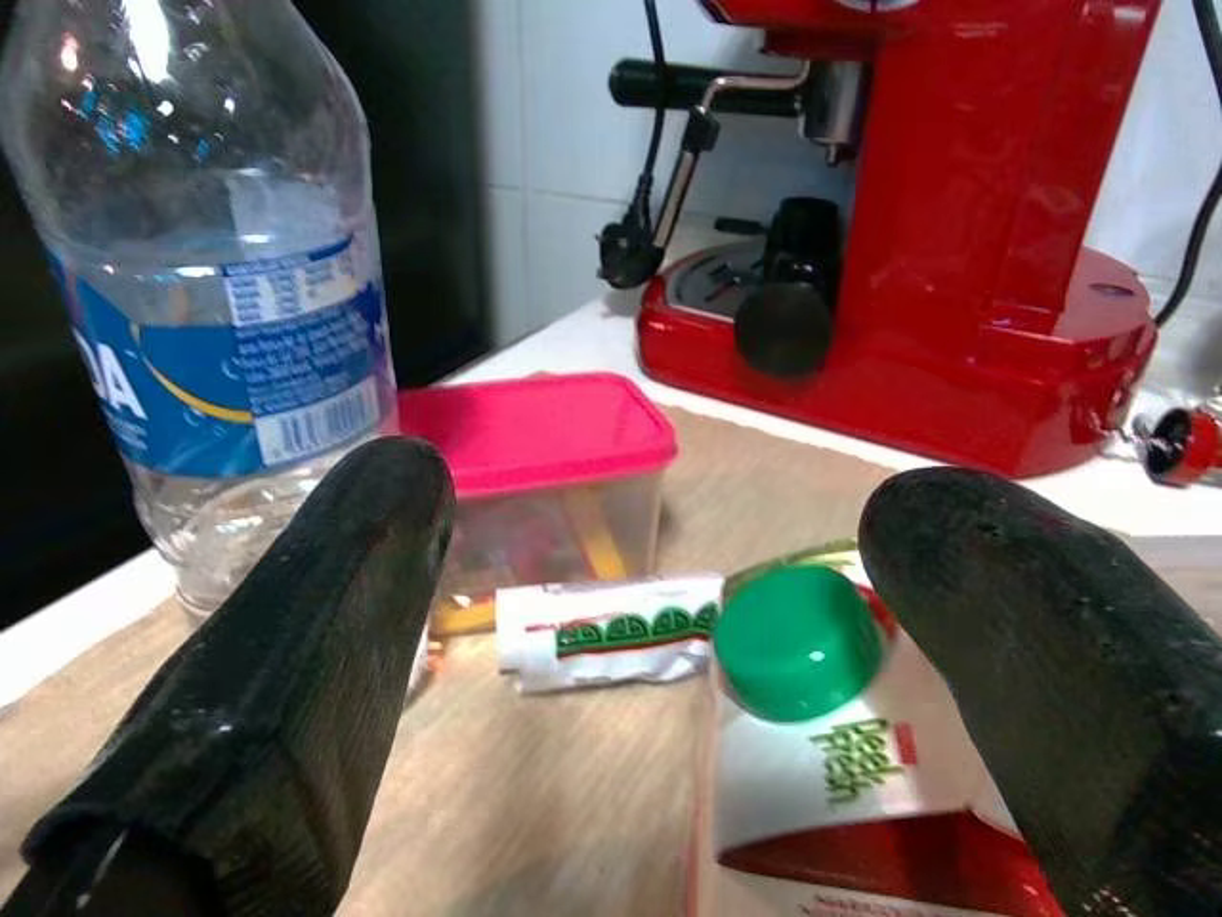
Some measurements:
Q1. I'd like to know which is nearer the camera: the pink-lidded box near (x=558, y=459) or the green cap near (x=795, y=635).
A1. the green cap

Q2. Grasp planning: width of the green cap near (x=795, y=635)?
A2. 2.8 cm

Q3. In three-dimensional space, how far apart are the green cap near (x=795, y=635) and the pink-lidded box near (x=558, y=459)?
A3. 11.5 cm

